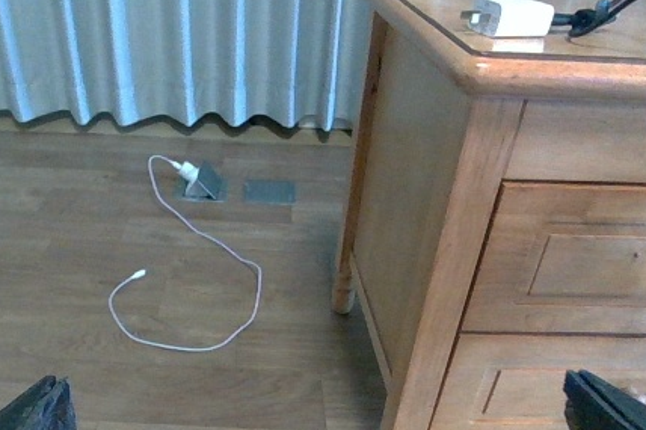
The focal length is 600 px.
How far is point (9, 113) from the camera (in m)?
1.783
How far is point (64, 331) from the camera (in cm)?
97.8
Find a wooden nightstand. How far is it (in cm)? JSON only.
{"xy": [433, 195], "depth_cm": 51.4}
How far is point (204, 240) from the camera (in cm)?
123.1
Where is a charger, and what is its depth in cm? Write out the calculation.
Pixel: (509, 17)
Edges: (460, 15), (552, 21)
Span in the image = sqrt((552 - 460)^2 + (21 - 15)^2) = 92 px
Actual span: about 6.7 cm
Distance from the camera = focal length * actual span / span in the image = 600 * 6.7 / 92 = 43.7 cm
